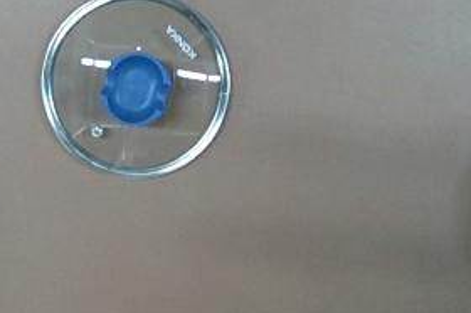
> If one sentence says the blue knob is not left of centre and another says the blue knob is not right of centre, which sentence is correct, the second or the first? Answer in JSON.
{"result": "the second"}
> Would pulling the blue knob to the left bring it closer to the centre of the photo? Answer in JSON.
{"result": "no"}
